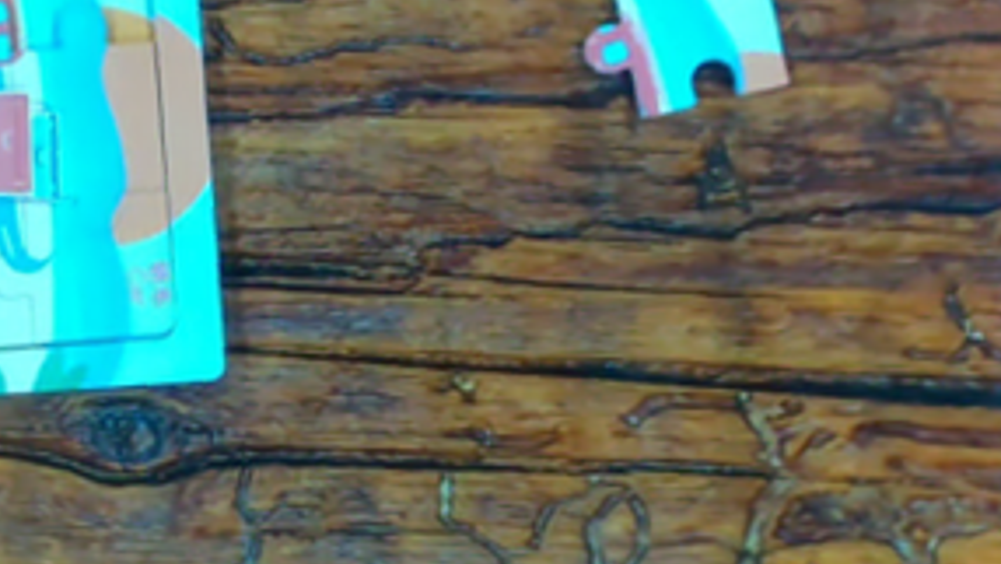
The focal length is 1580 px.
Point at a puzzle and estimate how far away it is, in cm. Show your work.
Position in the image: (698, 19)
Opposite edges: (586, 56), (776, 11)
Span in the image = √((776 - 586)² + (56 - 11)²) = 195 px
Actual span ≈ 5.3 cm
Distance from the camera = focal length × actual span / span in the image = 1580 × 5.3 / 195 = 42.9 cm
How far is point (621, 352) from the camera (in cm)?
44.2
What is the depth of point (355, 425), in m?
0.445
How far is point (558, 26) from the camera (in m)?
0.439
